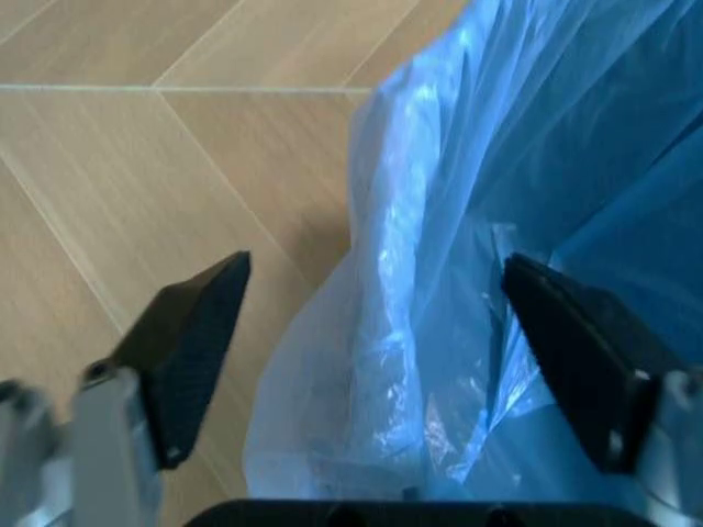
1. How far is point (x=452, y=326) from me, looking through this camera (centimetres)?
Looks like 30.1 cm.
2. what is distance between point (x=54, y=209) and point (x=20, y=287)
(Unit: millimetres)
Roughly 60 mm.
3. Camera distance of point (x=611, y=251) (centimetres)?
About 25.0 cm from the camera.
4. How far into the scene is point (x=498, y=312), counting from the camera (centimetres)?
Somewhere near 30.6 cm.
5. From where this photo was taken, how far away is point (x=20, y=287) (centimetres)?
Roughly 31.9 cm.
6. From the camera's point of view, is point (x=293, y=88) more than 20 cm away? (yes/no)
Yes
